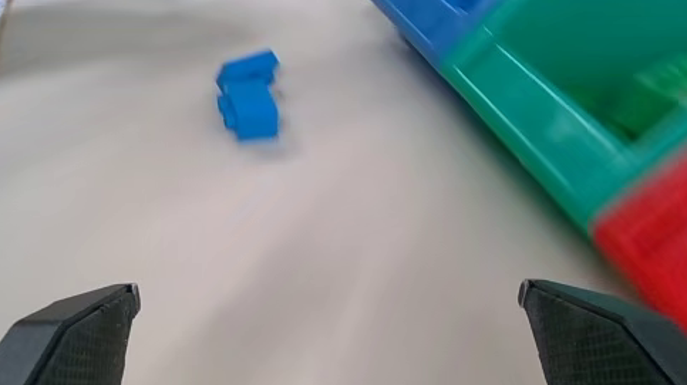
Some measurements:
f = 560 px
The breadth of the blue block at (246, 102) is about 0.026 metres.
